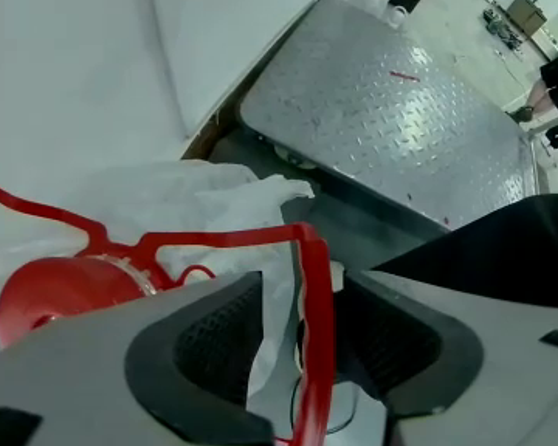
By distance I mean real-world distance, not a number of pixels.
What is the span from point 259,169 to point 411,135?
40.4 centimetres

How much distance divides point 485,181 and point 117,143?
90.0cm

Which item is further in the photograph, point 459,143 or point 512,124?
point 512,124

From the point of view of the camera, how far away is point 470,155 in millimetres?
559

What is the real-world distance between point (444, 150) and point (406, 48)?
1.294ft

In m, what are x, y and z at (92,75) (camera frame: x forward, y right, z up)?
(0.168, -0.190, 0.131)

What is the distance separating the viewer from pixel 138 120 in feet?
0.910

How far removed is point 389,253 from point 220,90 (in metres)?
0.611

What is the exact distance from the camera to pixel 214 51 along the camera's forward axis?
32.1cm

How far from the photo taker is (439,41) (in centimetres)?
142.9

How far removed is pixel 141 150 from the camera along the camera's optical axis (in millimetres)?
328

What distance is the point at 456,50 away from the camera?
4.838 ft

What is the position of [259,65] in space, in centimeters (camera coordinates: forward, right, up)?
(50.5, -5.7, 39.5)

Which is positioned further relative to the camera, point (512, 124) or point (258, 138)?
point (512, 124)

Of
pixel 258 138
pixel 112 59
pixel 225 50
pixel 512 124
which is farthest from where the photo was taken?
pixel 512 124

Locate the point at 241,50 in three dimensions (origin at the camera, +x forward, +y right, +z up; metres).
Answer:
(0.394, -0.087, 0.349)

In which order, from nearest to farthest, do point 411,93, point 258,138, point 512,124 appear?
1. point 258,138
2. point 411,93
3. point 512,124

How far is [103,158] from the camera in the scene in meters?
0.261

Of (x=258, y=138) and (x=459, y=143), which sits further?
(x=459, y=143)

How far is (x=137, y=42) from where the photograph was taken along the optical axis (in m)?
0.185

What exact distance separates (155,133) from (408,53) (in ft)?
2.604

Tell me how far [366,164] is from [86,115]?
0.497 metres

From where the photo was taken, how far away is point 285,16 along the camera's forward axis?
46.5 centimetres
